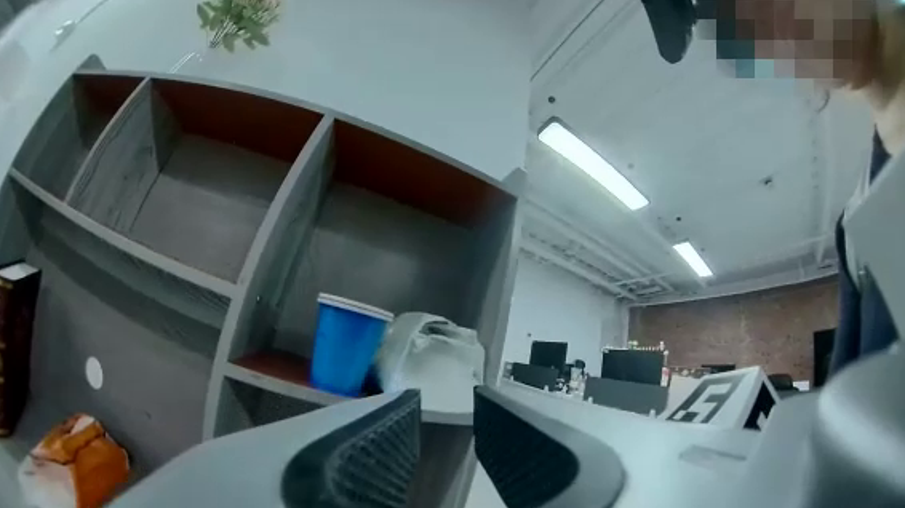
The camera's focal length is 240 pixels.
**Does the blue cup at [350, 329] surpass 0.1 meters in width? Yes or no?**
no

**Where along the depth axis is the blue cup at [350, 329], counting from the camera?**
19.9 centimeters

